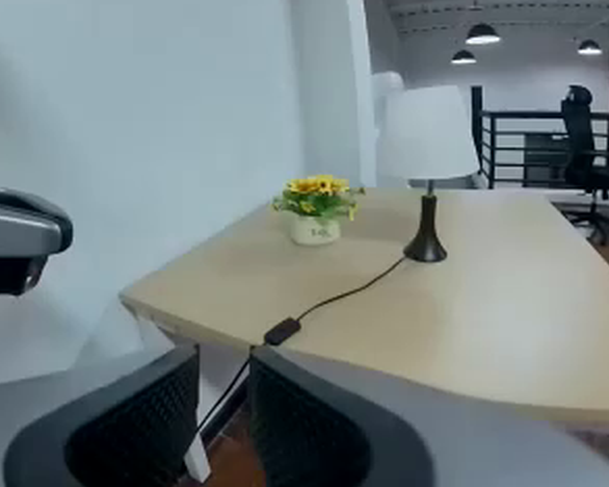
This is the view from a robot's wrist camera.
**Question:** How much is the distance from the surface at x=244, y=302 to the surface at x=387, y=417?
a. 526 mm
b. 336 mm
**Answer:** a. 526 mm

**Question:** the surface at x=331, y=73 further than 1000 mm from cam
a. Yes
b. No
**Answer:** a. Yes

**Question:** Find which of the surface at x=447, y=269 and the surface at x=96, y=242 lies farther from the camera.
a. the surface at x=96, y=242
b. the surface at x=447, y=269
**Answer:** b. the surface at x=447, y=269

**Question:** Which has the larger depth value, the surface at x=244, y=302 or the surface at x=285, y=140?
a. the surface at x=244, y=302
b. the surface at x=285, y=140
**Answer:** b. the surface at x=285, y=140

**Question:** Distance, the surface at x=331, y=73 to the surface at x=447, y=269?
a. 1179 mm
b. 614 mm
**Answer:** a. 1179 mm

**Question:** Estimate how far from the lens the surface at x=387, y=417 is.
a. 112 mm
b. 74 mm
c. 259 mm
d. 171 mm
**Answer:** b. 74 mm

